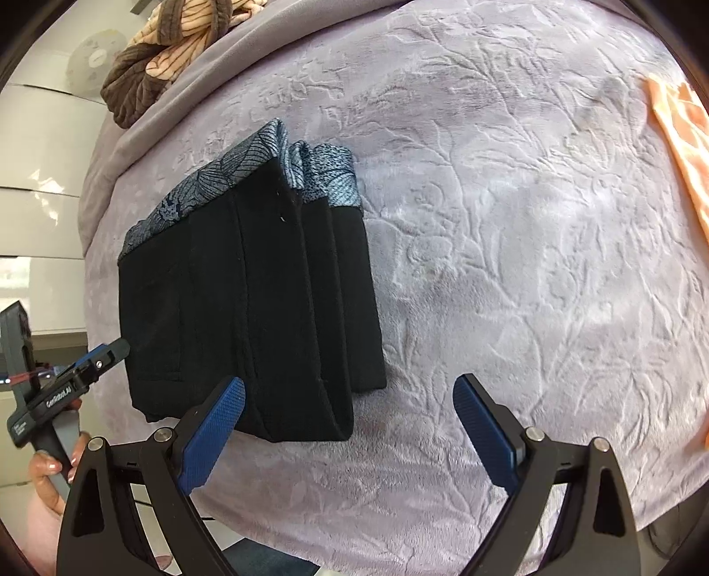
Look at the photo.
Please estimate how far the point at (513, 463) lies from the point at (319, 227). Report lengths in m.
The distance separating the point at (513, 463) and the point at (319, 227) is roughly 0.139 m.
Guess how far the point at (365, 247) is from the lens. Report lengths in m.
From where the picture was taken, the point at (365, 247) is about 0.160 m away.
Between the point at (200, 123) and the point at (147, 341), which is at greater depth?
Of the point at (200, 123) and the point at (147, 341), the more remote from the camera is the point at (200, 123).
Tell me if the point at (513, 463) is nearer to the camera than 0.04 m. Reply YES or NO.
NO
